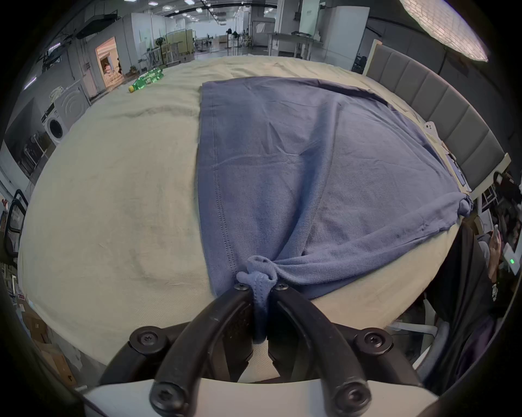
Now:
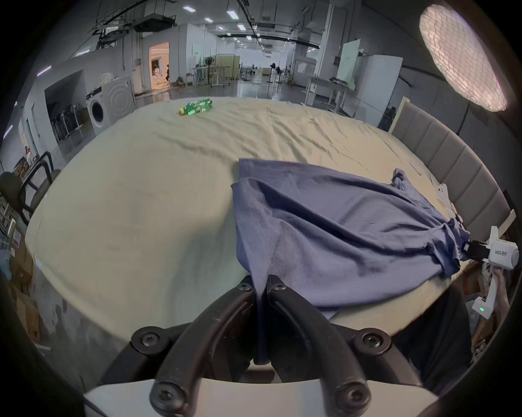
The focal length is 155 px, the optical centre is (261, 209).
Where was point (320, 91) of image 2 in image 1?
[283, 47]
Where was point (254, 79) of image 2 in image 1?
[212, 48]
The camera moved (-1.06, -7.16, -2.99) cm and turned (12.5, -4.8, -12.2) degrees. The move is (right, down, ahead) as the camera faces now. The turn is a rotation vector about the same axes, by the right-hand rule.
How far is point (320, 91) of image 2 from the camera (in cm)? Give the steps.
Match in image 1: (283, 47)
Lens distortion: too large to triangulate
Depth ≈ 419.3 cm
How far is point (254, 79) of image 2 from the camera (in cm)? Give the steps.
Match in image 1: (212, 48)
Lens distortion: too large to triangulate
Depth ≈ 493.8 cm
